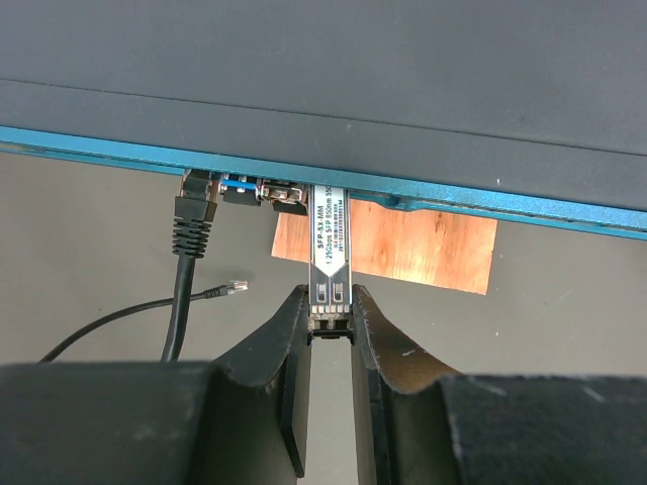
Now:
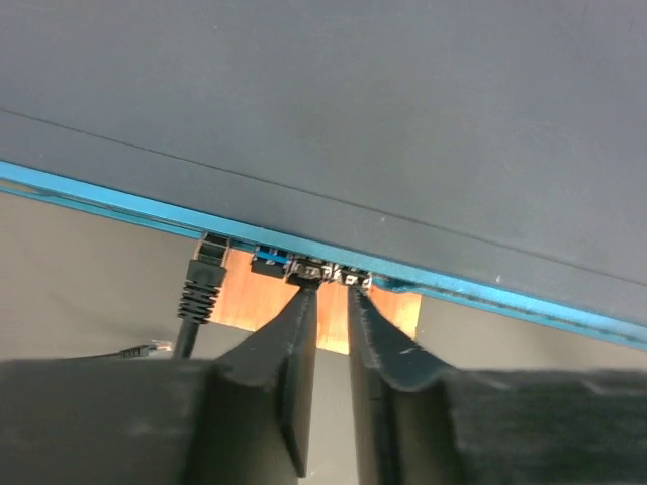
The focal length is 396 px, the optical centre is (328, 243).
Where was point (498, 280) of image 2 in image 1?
[499, 181]
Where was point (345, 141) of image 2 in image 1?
[299, 42]
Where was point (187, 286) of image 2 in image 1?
[177, 223]
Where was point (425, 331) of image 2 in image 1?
[504, 255]
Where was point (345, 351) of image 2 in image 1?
[414, 279]
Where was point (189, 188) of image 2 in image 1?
[145, 124]
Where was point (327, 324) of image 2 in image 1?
[392, 254]
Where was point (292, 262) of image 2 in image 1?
[261, 187]
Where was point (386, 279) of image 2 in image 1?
[385, 196]
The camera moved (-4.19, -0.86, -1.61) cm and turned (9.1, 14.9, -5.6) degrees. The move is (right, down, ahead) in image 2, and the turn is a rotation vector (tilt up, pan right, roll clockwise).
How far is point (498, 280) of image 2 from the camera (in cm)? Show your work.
In image 1: (499, 181)
Lens distortion: small
Corrected for the turn = (499, 181) rotated by (-9.1, -14.9, 5.6) degrees = (388, 258)
Shift in x = 388 − 498 = -110 px
Pixels from centre = 388 − 328 = 60 px
Depth = (focal length × move right − pixels from centre × move ahead) ÷ shift = (396 × (-4.19) − 60 × (-1.61)) ÷ (-110) = (-1659.24 − (-96.6)) ÷ (-110) = -1562.64 ÷ (-110) = 14.2 cm
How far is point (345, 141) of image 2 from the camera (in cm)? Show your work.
In image 1: (299, 42)
Lens distortion: small
Corrected for the turn = (299, 42) rotated by (-9.1, -14.9, 5.6) degrees = (213, 102)
Shift in x = 213 − 345 = -132 px
Pixels from centre = 213 − 328 = -115 px
Depth = (focal length × move right − pixels from centre × move ahead) ÷ shift = (396 × (-4.19) − (-115) × (-1.61)) ÷ (-132) = (-1659.24 − 185.15) ÷ (-132) = -1844.39 ÷ (-132) = 14.0 cm
